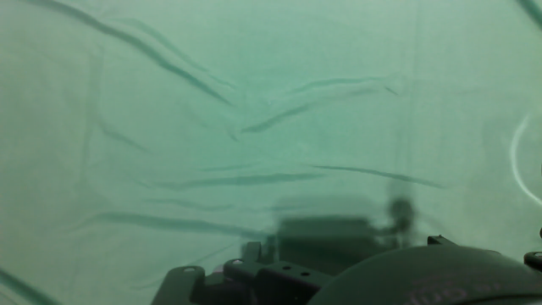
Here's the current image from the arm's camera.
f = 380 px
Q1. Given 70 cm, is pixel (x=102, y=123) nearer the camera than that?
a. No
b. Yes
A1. b

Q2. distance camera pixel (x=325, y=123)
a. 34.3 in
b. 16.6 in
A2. b

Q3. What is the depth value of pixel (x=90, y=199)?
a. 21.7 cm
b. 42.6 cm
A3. b

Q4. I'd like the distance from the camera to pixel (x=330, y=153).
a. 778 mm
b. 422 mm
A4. b

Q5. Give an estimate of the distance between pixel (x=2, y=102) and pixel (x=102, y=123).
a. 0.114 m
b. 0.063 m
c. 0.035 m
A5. a

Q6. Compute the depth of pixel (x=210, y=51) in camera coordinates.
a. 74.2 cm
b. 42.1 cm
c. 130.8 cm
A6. b

